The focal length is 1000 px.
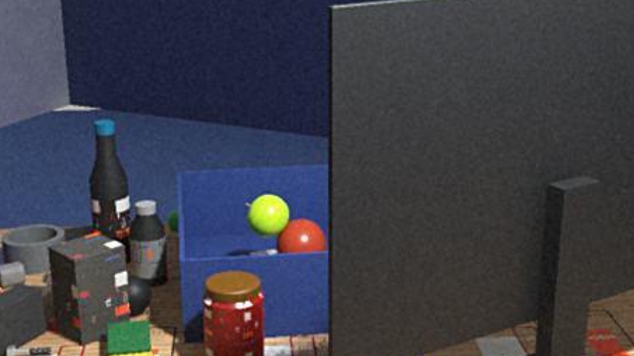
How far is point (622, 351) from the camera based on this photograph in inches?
51.61

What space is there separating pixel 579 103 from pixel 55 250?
0.701 meters

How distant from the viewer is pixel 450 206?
3.358 ft

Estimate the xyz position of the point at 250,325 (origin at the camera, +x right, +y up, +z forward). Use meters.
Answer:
(-0.083, -0.183, 1.227)

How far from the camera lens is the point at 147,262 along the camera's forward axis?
1502 millimetres

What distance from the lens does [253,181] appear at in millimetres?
1695

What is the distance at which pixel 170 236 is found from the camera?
1.723 m

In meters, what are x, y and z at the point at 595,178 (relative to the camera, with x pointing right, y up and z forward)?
(0.315, -0.001, 1.128)

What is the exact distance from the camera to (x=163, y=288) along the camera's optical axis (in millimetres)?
1512

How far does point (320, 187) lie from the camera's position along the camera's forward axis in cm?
171.5

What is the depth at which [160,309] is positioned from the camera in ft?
4.726

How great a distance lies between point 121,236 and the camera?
1.584 metres

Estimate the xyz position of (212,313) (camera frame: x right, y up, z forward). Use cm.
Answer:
(-12.9, -16.7, 122.3)
